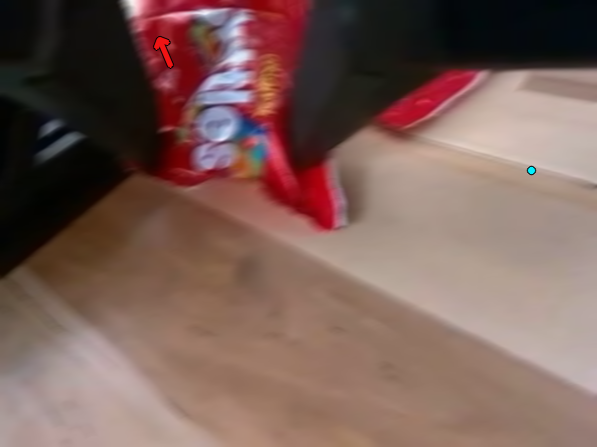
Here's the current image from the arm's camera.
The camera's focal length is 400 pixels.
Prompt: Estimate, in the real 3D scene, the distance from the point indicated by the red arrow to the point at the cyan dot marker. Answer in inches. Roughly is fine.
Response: Between the point indicated by the red arrow and the point at the cyan dot marker, the distance is 4 inches.

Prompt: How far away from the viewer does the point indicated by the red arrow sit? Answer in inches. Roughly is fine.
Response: The distance between the lens and the point indicated by the red arrow is 4 inches.

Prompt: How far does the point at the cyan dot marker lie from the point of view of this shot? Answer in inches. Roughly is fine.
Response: The point at the cyan dot marker is at a depth of 4 inches.

